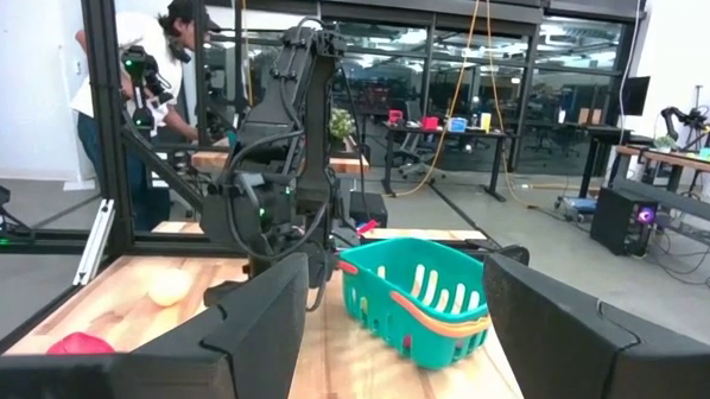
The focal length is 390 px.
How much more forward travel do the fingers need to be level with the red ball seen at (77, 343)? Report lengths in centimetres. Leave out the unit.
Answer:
21.7
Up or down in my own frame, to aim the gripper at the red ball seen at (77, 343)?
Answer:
down
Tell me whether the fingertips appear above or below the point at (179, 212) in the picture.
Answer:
below
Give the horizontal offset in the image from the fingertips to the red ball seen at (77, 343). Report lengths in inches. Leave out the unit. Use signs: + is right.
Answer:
-12.3
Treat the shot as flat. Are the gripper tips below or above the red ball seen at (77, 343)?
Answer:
above
